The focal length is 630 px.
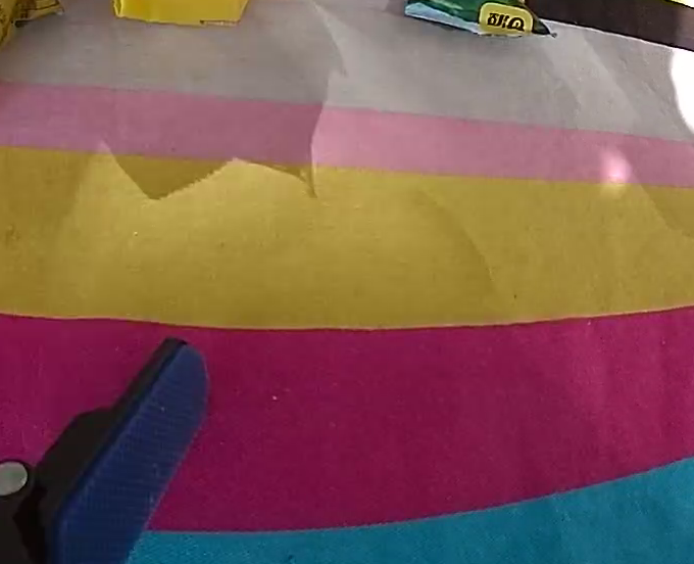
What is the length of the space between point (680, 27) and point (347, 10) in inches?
6.68

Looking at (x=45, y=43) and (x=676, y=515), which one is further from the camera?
(x=45, y=43)

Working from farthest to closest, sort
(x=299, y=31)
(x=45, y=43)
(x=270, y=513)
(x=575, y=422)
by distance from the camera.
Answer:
(x=299, y=31)
(x=45, y=43)
(x=575, y=422)
(x=270, y=513)

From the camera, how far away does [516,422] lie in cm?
13.5

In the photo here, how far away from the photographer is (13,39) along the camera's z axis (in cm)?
15.8

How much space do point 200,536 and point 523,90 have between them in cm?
16.4

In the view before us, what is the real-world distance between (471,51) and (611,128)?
5.5 centimetres

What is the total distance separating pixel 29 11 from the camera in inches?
6.04

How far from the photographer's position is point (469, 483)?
12.6cm

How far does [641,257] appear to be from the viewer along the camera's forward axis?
0.17 metres

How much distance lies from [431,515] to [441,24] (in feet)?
0.53

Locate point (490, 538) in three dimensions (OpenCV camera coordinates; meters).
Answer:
(0.027, 0.054, 0.120)

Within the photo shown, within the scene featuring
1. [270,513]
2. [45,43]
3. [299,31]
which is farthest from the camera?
[299,31]

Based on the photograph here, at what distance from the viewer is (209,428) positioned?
0.399 feet

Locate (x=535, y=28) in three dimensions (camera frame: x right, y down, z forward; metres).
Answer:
(0.064, -0.087, 0.197)

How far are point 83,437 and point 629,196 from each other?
0.540 ft

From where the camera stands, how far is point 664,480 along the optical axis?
13.3 centimetres

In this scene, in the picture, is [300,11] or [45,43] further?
[300,11]

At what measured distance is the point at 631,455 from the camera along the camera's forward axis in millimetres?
135

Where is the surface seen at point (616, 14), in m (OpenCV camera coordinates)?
(0.116, -0.116, 0.239)

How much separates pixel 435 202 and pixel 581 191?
4.8 centimetres

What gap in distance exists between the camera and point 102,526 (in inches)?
3.14

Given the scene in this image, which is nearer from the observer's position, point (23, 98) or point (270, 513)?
point (270, 513)
